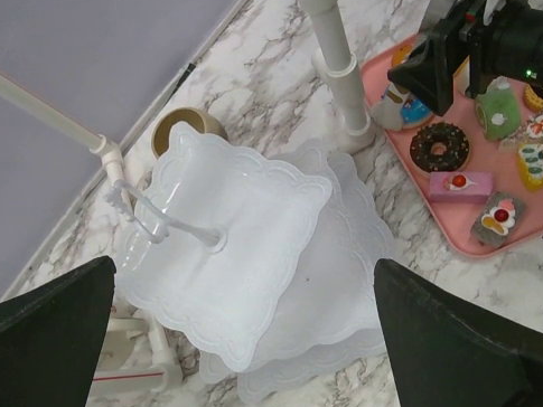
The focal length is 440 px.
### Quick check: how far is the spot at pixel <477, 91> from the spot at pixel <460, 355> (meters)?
0.388 meters

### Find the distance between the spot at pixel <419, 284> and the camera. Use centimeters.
11.5 centimeters from the camera.

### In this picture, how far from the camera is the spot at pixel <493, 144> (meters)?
That's 0.531 meters.

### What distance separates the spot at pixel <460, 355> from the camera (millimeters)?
Roughly 85 millimeters.

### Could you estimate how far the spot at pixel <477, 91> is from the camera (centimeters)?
Approximately 41.4 centimeters.

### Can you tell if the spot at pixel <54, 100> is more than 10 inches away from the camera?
yes

